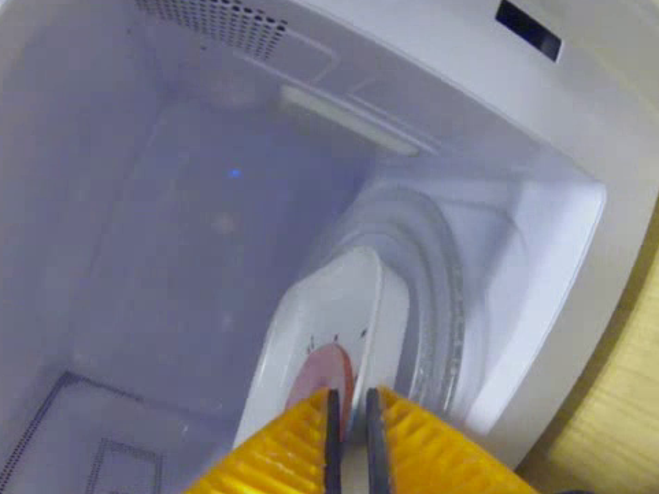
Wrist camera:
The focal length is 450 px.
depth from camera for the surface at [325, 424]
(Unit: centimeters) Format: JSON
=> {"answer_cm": 12.1}
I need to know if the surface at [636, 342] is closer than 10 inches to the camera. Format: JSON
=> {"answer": true}
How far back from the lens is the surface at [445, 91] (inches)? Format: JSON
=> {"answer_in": 4.4}
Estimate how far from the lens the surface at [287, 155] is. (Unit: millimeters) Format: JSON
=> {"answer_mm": 345}
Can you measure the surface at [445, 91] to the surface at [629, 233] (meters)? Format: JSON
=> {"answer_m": 0.087}
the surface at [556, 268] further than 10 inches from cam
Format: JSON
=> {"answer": false}
